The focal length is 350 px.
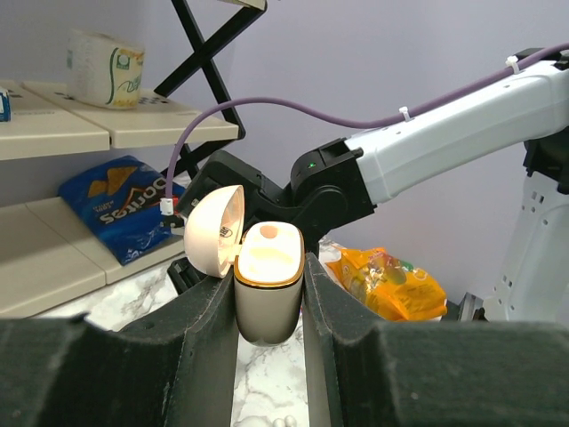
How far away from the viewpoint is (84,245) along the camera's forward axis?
53.9 centimetres

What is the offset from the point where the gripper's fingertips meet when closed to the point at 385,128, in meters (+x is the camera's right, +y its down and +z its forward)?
(0.096, -0.100, 0.168)

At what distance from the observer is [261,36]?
84.0cm

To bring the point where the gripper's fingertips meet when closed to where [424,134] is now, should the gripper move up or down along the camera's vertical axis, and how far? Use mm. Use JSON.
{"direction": "up", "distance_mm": 88}

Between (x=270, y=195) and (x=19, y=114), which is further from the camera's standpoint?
(x=19, y=114)

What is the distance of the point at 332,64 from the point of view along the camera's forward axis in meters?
0.769

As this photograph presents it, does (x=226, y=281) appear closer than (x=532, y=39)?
Yes

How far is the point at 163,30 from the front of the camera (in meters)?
0.726

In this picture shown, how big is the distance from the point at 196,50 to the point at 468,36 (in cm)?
49.6

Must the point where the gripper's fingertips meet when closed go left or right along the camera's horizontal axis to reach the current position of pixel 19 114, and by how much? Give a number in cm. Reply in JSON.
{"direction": "left", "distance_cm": 30.5}

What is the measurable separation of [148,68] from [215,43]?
8.89 inches

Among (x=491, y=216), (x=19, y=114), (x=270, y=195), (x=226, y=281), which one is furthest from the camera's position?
(x=491, y=216)

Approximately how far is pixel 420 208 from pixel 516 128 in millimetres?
474

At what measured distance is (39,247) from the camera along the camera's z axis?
1.665 feet

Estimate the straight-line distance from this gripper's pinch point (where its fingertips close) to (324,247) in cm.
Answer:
64.8

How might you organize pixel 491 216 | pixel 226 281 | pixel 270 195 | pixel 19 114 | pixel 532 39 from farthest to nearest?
pixel 491 216 → pixel 532 39 → pixel 19 114 → pixel 270 195 → pixel 226 281

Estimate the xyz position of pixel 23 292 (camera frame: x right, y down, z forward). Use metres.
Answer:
(-0.328, 0.093, 0.429)

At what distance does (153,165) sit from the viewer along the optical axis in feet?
2.604

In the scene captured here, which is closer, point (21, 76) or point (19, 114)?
point (19, 114)

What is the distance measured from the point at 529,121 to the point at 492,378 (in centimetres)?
33.0

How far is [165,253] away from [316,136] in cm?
44.8

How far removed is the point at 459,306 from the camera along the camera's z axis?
2.414 ft

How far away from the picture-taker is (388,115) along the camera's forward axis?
0.736 metres

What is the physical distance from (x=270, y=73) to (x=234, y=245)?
81.2 cm

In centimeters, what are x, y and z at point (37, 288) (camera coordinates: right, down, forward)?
(-31.7, 9.0, 43.9)

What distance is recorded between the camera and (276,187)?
0.351 meters

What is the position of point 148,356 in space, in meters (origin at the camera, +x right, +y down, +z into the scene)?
(-0.013, 0.013, 0.031)
